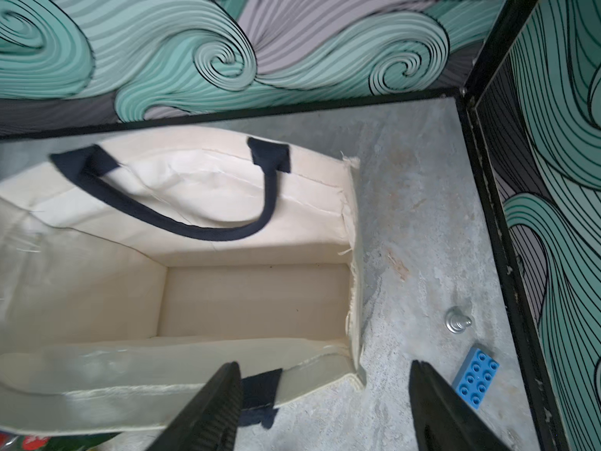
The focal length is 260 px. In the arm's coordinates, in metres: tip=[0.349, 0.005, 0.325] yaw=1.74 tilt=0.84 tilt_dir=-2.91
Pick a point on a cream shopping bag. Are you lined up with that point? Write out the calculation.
Cream shopping bag: at (121, 273)
Spot straight below the gripper: (328, 363)
Gap right in the picture ≈ -0.281 m
Gap up in the picture ≈ 0.084 m
Picture right, in the arm's axes = (cos(yaw), sin(yaw)) = (cos(1.74), sin(1.74)) = (-0.168, 0.986)
Picture up, in the arm's axes = (-sin(yaw), cos(yaw)) = (-0.986, -0.168)
Move = gap right · picture right + gap up · picture up = -0.281 · (-0.168, 0.986) + 0.084 · (-0.986, -0.168) = (-0.036, -0.291) m
Target = tip + move = (0.349, 0.005) + (-0.036, -0.291) = (0.313, -0.286) m
Length of the move = √((-0.036)² + (-0.291)²) = 0.293 m
Lined up (within 0.02 m)? 0.293 ≥ 0.02, so no
